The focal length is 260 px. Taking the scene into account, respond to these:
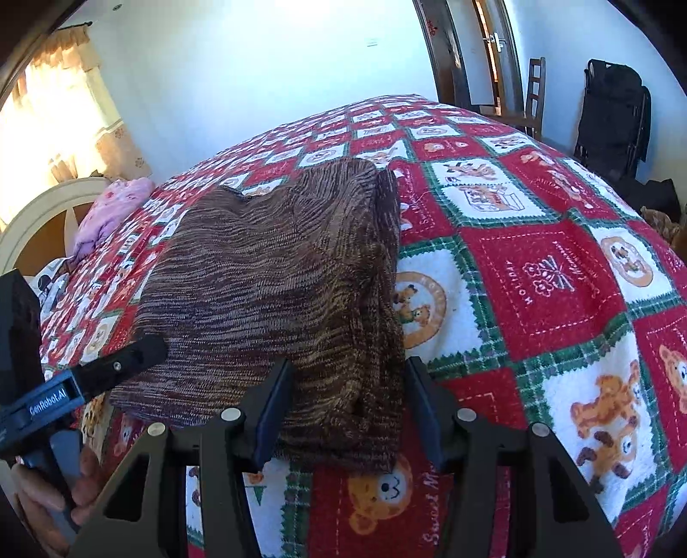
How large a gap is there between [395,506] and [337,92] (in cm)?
207.5

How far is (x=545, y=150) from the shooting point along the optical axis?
236 mm

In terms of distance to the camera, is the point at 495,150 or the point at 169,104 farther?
the point at 169,104

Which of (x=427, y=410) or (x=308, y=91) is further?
(x=308, y=91)

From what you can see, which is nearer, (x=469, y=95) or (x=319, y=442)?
(x=319, y=442)

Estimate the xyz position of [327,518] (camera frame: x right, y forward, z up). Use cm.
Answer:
(-0.7, 7.8, -8.9)

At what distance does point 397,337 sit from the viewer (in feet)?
0.395

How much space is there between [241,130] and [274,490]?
2.184 metres

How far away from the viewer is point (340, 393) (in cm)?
9.9

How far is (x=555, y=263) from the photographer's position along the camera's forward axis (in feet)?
0.410

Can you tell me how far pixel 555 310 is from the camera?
10.7 centimetres

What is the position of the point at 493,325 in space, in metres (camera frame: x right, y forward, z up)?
(0.074, 0.116, -0.015)

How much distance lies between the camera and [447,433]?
6.5cm

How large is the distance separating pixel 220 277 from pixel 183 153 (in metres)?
2.313

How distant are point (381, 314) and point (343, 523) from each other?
0.309 feet

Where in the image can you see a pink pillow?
(111,210)

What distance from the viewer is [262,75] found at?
1.359 metres

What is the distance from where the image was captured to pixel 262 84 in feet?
4.614

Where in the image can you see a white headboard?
[38,214]
